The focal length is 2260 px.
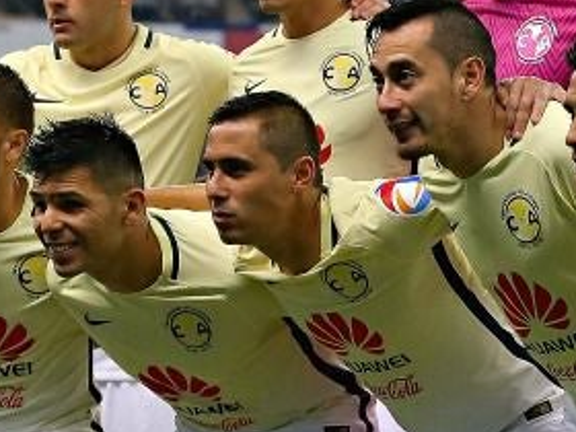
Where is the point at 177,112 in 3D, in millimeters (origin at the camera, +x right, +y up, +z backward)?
(-377, 357, -7846)

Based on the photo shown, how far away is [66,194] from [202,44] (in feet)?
5.66

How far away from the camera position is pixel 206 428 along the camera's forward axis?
685 centimetres

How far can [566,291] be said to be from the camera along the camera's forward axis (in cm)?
601

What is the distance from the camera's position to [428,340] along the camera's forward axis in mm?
6408

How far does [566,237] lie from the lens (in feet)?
19.6

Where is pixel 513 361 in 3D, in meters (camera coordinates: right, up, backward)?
(0.66, -0.42, -6.58)

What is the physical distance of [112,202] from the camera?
21.2ft

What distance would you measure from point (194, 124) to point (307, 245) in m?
1.64

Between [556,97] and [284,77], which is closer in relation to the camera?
[556,97]

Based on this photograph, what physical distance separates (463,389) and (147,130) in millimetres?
1822

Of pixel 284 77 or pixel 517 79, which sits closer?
pixel 517 79

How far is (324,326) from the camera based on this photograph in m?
6.45

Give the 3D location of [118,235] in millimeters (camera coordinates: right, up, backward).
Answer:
(-480, -56, -6484)

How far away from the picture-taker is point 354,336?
639cm

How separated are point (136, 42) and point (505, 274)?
231 cm

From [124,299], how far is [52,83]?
1.52m

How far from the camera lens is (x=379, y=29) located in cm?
621

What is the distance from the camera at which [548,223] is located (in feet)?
19.6

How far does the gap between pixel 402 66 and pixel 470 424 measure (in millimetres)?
1121
